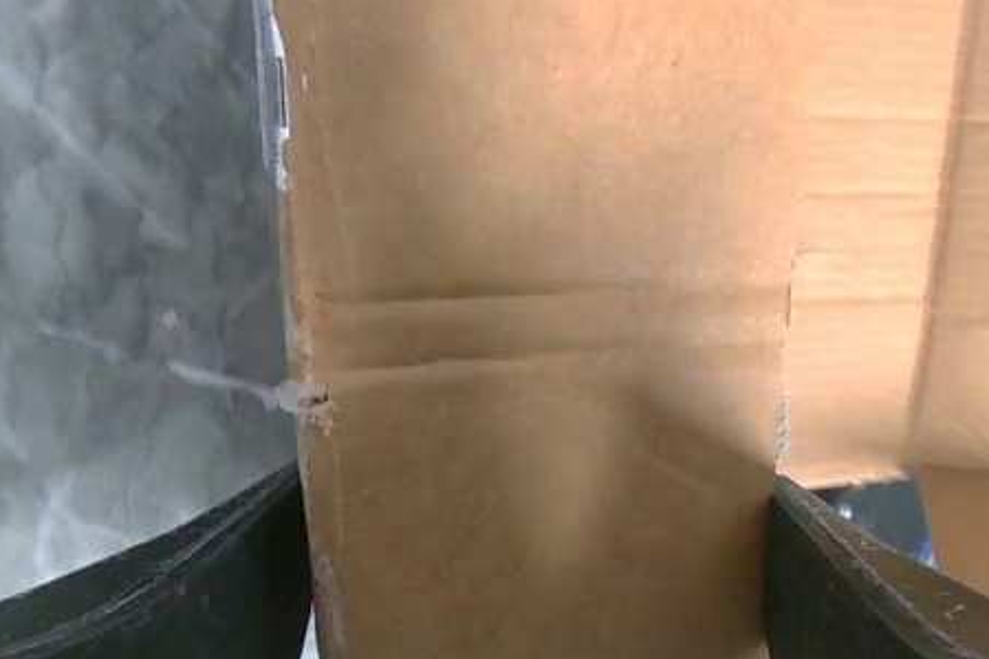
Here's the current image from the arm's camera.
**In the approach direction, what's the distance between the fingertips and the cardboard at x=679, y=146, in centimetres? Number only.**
1.4

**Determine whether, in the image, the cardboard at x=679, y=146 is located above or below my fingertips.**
above

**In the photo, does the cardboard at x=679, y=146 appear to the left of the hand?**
no

